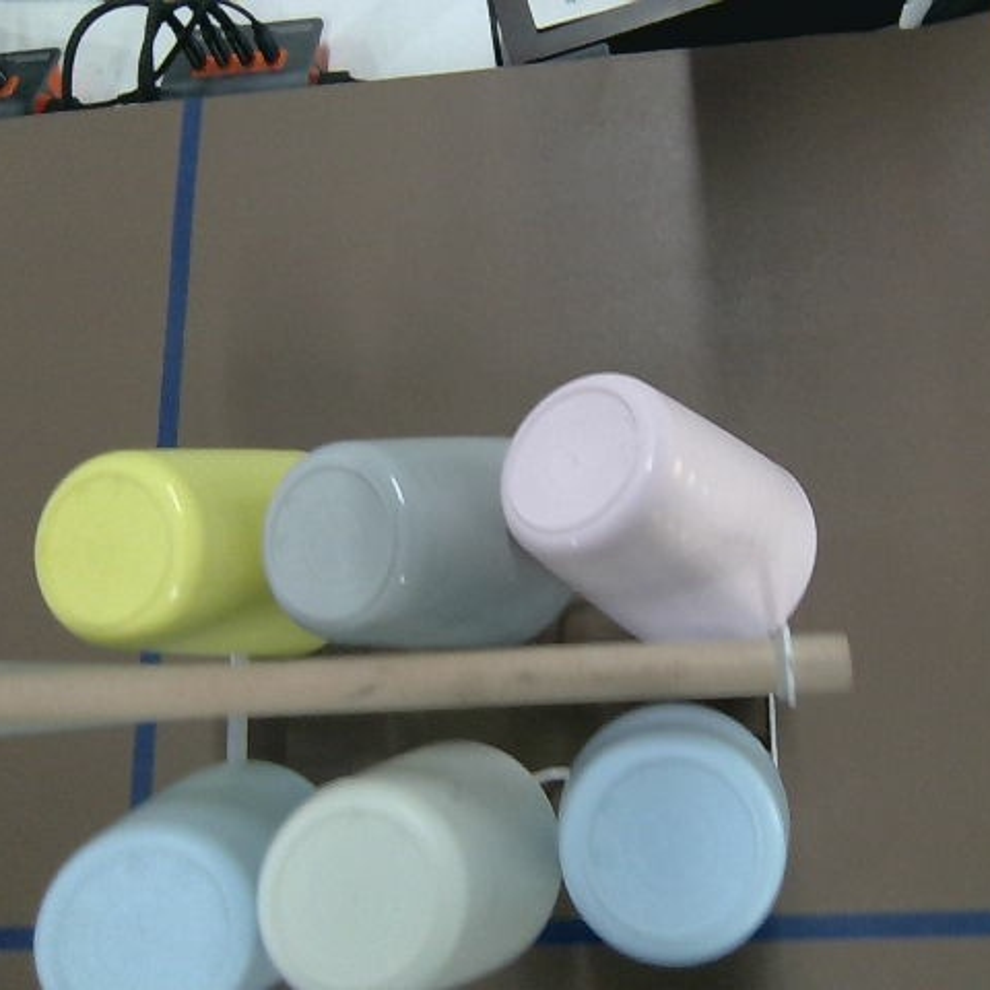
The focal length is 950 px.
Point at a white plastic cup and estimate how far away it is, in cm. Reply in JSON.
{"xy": [675, 526], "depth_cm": 26.0}
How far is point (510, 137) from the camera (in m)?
0.462
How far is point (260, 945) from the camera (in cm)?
25.0
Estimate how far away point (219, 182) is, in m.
0.473
